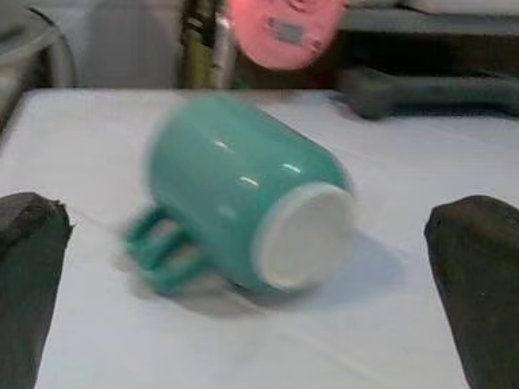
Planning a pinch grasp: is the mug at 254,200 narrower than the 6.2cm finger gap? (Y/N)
N
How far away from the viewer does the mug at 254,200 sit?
I'd say 23.9cm.
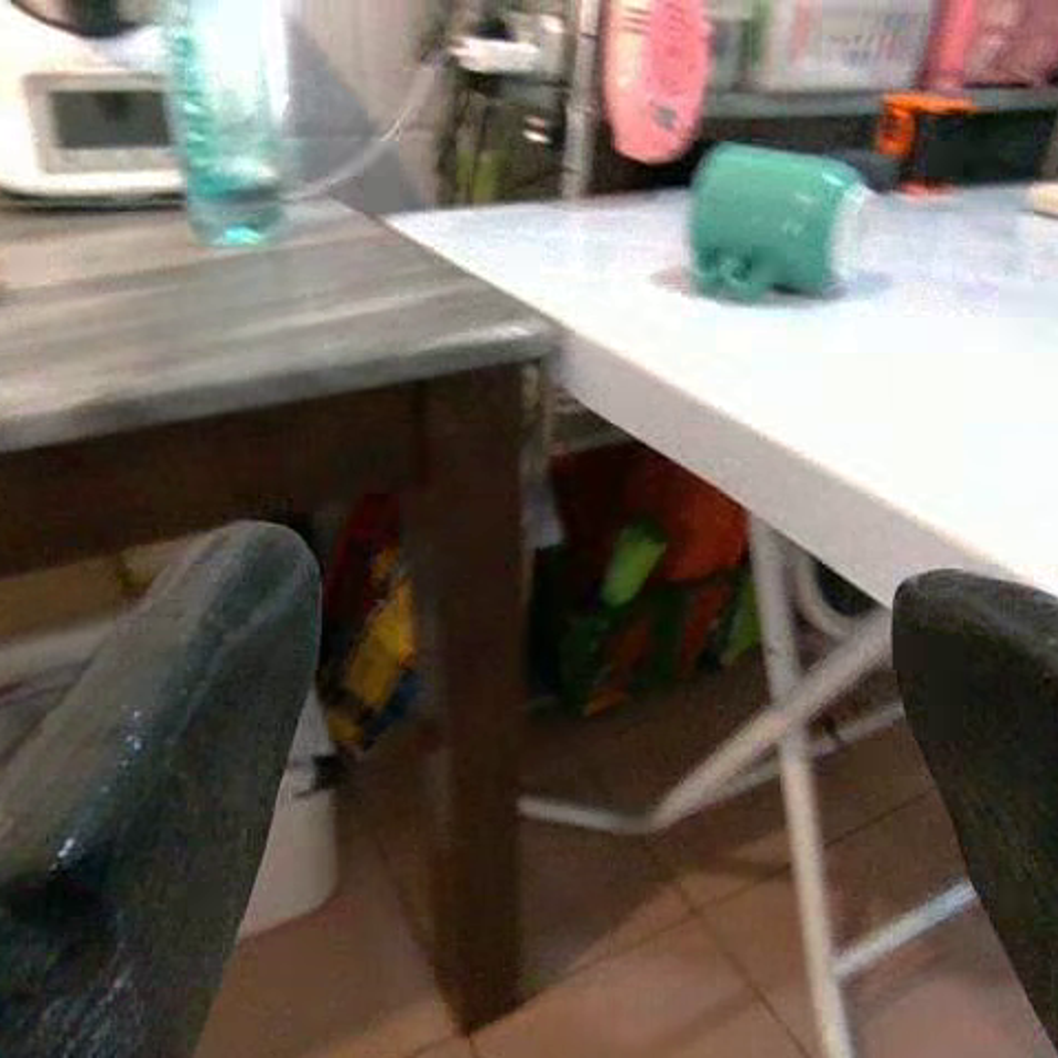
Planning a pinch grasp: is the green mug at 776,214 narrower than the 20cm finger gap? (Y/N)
Y
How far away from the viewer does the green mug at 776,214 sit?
I'd say 53.2cm.
